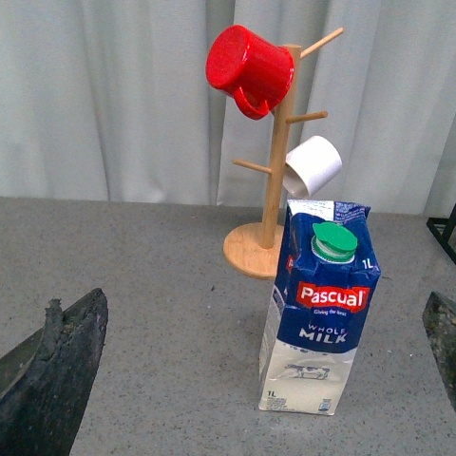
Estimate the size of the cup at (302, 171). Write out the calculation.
Real size ≈ 8.4 cm
Endpoints: (285, 186), (333, 147)
Size in the image = √((333 − 285)² + (186 − 147)²) = 62 px
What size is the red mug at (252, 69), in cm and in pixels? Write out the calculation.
Real size ≈ 9.4 cm
Endpoints: (217, 39), (283, 97)
Size in the image = √((283 − 217)² + (97 − 39)²) = 88 px
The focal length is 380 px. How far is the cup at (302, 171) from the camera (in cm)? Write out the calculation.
Depth = focal length × real size / size in the image = 380 × 8.4 / 62 = 51.5 cm
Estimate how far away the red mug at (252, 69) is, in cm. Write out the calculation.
Depth = focal length × real size / size in the image = 380 × 9.4 / 88 = 40.6 cm
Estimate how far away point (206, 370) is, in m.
0.41
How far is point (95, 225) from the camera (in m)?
0.63
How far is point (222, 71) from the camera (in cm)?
39.3
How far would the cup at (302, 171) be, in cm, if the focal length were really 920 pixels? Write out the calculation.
Depth = focal length × real size / size in the image = 920 × 8.4 / 62 = 124.6 cm
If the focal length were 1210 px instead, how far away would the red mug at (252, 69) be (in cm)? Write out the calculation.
Depth = focal length × real size / size in the image = 1210 × 9.4 / 88 = 129.2 cm
